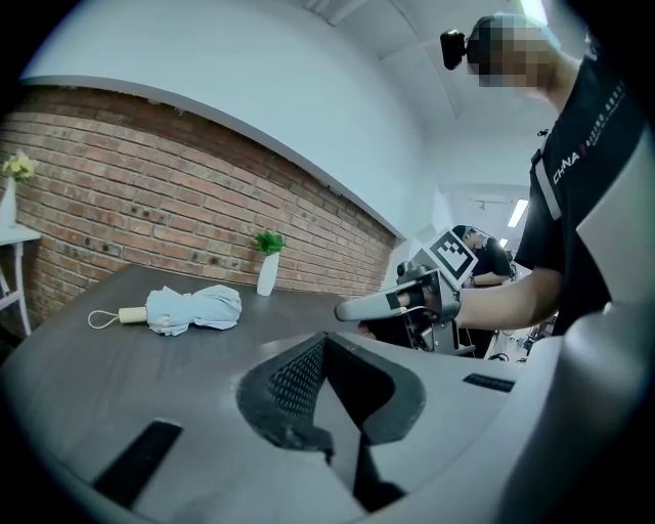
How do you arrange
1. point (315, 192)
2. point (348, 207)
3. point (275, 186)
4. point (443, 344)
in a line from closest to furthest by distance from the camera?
point (443, 344), point (275, 186), point (315, 192), point (348, 207)

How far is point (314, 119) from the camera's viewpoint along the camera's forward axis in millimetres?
646

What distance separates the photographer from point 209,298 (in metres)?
0.310

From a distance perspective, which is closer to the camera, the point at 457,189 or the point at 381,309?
the point at 381,309

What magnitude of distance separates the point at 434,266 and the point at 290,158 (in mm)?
788

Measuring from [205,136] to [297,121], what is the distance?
0.430 metres

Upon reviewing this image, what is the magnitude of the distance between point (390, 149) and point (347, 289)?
1.251m

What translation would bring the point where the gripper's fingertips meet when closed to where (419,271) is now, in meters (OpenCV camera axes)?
(0.108, -0.038, 0.069)

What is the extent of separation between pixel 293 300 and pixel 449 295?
67.7 cm

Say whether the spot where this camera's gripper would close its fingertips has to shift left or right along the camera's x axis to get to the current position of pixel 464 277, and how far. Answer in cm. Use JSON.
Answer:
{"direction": "right", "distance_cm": 16.0}

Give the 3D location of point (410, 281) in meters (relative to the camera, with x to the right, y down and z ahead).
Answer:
(0.101, 0.028, 0.173)

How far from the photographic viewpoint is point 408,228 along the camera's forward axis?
1.505 meters

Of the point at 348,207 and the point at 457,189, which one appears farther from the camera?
the point at 457,189

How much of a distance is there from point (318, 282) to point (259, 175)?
28.59 inches

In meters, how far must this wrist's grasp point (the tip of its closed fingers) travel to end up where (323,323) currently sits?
0.504

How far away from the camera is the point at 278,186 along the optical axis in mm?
740

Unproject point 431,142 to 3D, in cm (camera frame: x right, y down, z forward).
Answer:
(136.0, -152.6, 151.0)

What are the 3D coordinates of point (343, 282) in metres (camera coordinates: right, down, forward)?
(0.125, 0.185, 1.190)

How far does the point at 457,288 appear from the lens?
149 mm

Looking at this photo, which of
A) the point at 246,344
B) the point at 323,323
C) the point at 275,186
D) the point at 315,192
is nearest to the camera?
the point at 246,344

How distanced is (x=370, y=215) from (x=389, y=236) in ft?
1.586

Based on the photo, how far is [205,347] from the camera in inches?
9.66

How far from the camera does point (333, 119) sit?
0.714 m

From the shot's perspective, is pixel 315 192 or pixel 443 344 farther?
pixel 315 192

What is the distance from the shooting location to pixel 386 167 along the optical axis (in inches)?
43.31

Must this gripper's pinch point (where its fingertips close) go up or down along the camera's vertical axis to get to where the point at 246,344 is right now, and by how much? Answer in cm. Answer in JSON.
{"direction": "down", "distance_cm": 14.8}

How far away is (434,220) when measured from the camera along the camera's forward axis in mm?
1400
